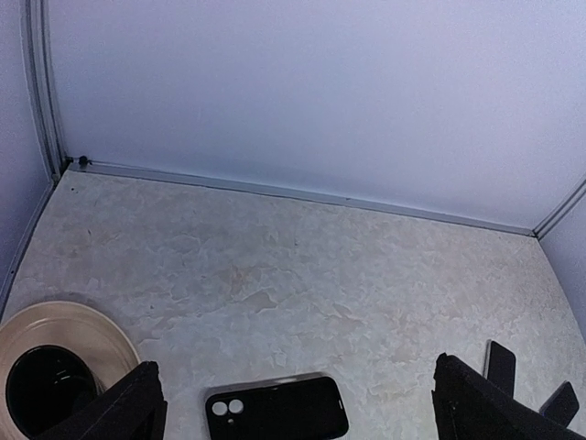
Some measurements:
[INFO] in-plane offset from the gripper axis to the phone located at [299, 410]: 6 millimeters right, then 241 millimeters down
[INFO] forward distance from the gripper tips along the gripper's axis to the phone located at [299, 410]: 130 millimeters
